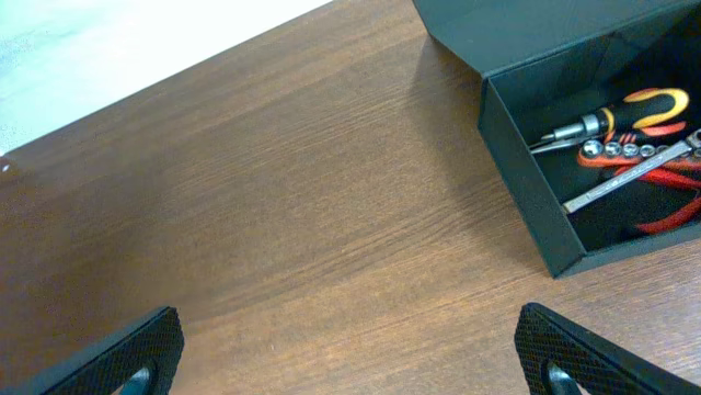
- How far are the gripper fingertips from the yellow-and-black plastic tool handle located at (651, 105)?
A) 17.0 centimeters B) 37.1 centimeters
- B
